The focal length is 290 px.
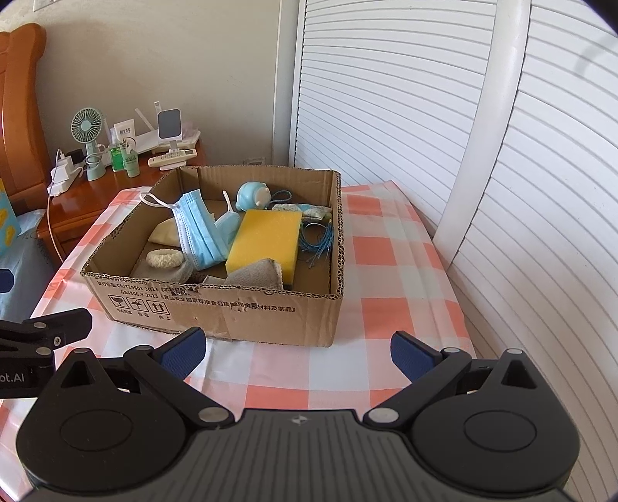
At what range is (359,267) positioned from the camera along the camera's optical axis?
0.352 metres

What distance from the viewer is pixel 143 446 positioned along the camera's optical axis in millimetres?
45

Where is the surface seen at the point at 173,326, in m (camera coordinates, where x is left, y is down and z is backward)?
(0.124, 0.060, -0.256)

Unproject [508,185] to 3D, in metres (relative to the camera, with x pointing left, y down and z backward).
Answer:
(-0.250, -0.094, -0.270)

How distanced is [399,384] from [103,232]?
457 millimetres

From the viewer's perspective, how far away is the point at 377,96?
0.505 metres

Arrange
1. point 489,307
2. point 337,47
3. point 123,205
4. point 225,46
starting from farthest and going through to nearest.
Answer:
point 225,46 → point 337,47 → point 123,205 → point 489,307

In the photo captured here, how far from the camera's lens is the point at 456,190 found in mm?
350

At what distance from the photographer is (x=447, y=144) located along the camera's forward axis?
380 millimetres

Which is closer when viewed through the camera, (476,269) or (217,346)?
(217,346)

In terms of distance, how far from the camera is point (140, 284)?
0.705 ft

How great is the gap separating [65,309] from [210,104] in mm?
807

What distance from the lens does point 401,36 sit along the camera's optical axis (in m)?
0.376

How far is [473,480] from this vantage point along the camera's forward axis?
3.5cm

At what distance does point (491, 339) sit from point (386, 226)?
23.3 cm

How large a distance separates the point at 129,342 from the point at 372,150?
568 millimetres

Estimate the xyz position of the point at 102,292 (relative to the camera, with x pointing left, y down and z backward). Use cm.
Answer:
(19.3, 2.8, -23.1)

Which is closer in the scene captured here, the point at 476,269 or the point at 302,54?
the point at 476,269

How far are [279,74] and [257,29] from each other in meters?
0.187

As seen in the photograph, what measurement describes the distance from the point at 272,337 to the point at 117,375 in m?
0.178

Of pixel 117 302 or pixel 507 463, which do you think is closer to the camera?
pixel 507 463

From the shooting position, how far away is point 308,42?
2.237 feet

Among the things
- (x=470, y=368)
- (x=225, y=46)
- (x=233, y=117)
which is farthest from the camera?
(x=233, y=117)
